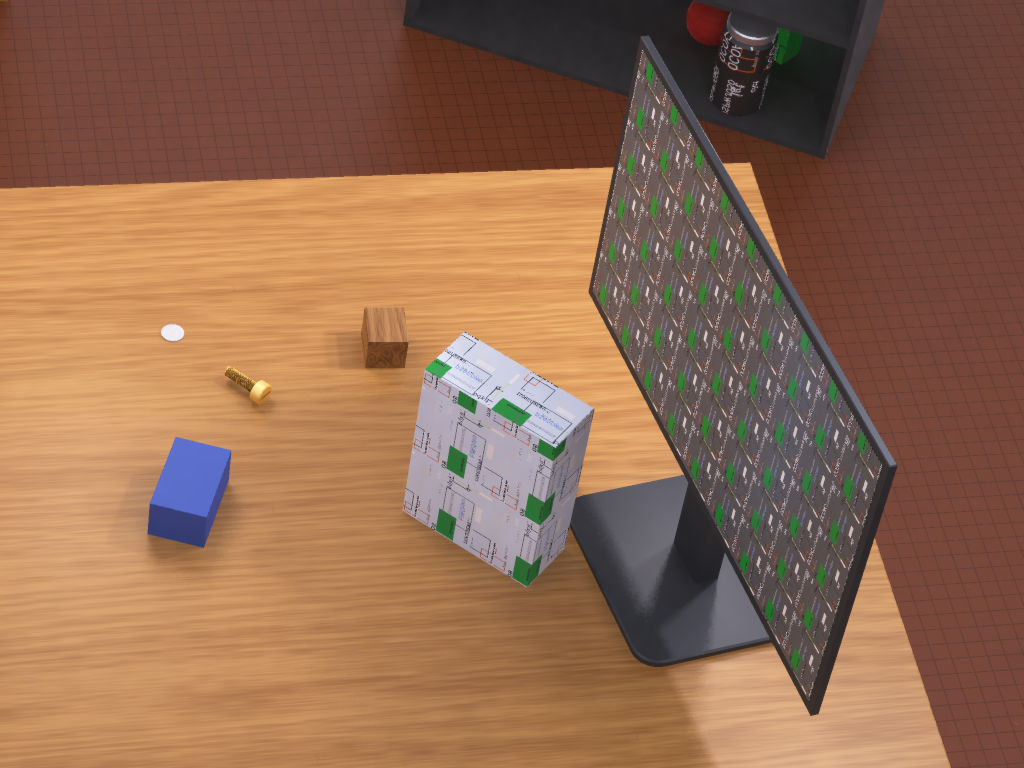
**How far are the bolt located at 254,388 and the block located at 384,337 from each other in m? Digits only.**
0.15

**Distance of the coin located at 172,333 relative to the monitor located at 724,417 in m? Digits only.**
0.64

**What is the depth value of the monitor located at 724,417 in m? Digits only.**
3.09

